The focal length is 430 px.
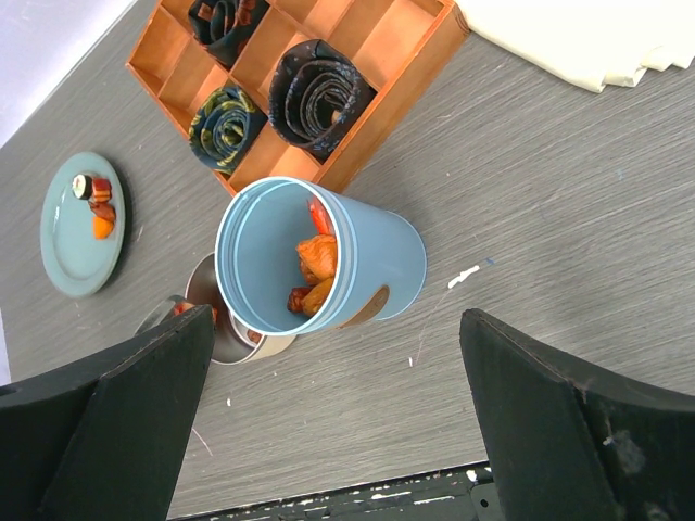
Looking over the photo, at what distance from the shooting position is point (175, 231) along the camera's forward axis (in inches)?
21.86

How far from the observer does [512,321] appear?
34.9 centimetres

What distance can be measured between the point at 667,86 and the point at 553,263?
147 mm

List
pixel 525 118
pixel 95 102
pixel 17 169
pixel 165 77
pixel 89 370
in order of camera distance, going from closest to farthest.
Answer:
pixel 89 370, pixel 525 118, pixel 165 77, pixel 95 102, pixel 17 169

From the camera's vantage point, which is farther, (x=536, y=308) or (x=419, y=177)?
(x=419, y=177)

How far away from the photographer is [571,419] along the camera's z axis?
0.075m

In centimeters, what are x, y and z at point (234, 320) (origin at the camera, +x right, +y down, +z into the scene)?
(-11.6, 6.0, 46.0)

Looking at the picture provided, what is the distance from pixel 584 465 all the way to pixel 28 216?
35.90 inches

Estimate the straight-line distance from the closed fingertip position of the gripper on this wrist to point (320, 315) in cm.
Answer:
11.1

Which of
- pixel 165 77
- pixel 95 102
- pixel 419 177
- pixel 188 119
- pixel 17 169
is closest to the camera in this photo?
pixel 419 177

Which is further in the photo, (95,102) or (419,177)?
(95,102)

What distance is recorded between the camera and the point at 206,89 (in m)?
0.530

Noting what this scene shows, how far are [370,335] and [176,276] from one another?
285 millimetres

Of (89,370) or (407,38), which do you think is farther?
(407,38)

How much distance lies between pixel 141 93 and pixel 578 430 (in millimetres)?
678

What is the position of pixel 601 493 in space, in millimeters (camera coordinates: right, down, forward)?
(42, 37, 68)

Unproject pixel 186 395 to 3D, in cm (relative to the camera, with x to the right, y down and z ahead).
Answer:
(-4.6, 3.8, 12.5)

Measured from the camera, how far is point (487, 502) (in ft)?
1.138

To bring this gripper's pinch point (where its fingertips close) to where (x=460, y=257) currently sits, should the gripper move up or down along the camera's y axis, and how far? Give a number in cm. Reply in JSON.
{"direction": "up", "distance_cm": 2.4}

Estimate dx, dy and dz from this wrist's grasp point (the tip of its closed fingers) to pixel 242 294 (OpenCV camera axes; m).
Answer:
(-0.070, 0.004, 0.162)

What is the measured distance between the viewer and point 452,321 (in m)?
0.374

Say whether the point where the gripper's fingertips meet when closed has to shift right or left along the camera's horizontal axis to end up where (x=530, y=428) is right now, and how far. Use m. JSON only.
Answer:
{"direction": "right", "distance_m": 0.043}

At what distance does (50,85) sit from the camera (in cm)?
72.6

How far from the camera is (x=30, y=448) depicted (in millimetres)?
65

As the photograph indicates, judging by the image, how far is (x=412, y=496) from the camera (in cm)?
38.5

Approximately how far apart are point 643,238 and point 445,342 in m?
0.170

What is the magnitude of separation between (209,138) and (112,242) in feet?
0.811
